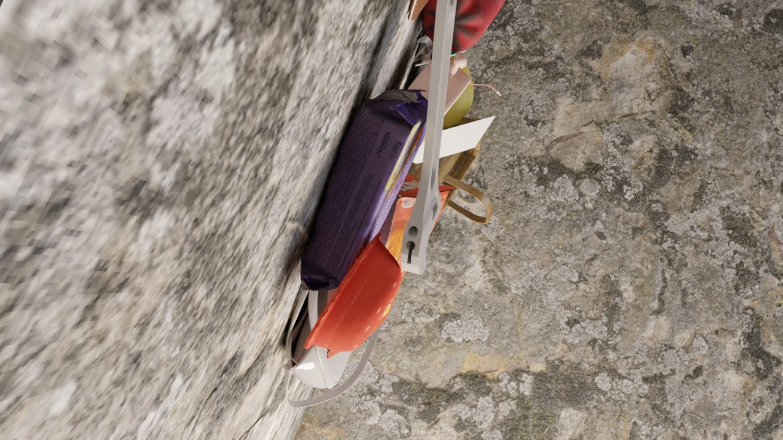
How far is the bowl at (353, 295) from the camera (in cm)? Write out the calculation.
Edge pixels: (379, 235), (306, 348)
Real size: about 12.9 cm
Apparent size = sqrt((379 - 306)^2 + (348 - 235)^2) = 135 px
Focal length: about 560 px
Depth = focal length * real size / apparent size = 560 * 12.9 / 135 = 53.5 cm
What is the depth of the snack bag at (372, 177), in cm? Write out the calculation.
Edge pixels: (401, 89), (322, 290)
Real size: about 20.6 cm
Apparent size = sqrt((401 - 322)^2 + (290 - 89)^2) = 216 px
Depth = focal length * real size / apparent size = 560 * 20.6 / 216 = 53.4 cm
